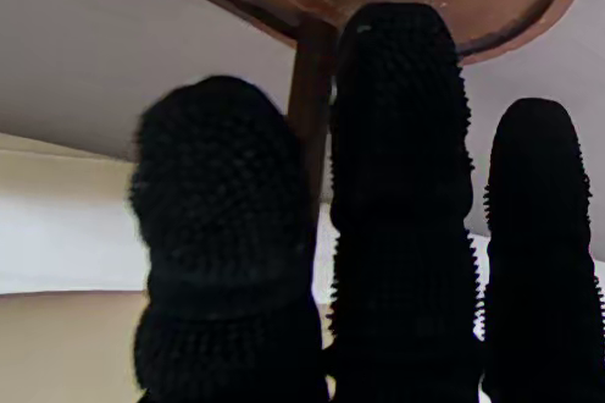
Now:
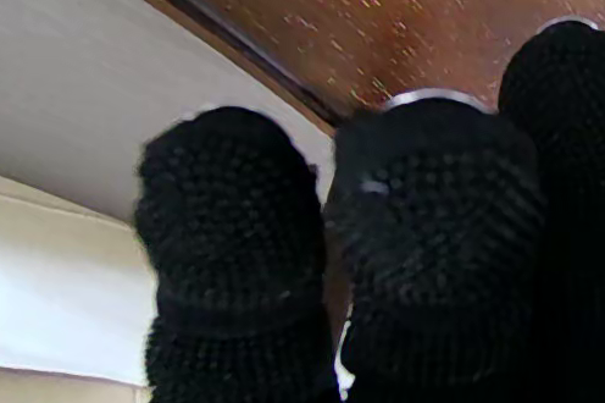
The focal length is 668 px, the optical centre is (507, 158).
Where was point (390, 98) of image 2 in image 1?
[327, 2]
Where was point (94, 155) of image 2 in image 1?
[97, 104]
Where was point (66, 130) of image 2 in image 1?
[57, 79]
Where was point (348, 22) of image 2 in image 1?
out of view
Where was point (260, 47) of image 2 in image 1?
out of view
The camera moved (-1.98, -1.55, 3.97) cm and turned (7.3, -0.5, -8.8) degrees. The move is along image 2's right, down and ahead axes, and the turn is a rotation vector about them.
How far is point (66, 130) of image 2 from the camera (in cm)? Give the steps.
Match in image 1: (57, 79)
Lens distortion: small
With the camera's turn undone = (57, 79) rotated by (-7.3, 0.5, 8.8) degrees = (82, 98)
Parallax in y = 98 − 130 = -32 px
Pixels from centre = 98 − 158 = -60 px
Depth = (focal length × move down − pixels from centre × move ahead) / parallax = (668 × (-1.55) − (-60) × 3.97) / (-32) = (-1035.4 − (-238.2)) / (-32) = -797.2 / (-32) = 24.9 cm
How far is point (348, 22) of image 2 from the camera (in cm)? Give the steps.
Match in image 1: out of view, so can't triangulate
Depth ≈ 16.6 cm
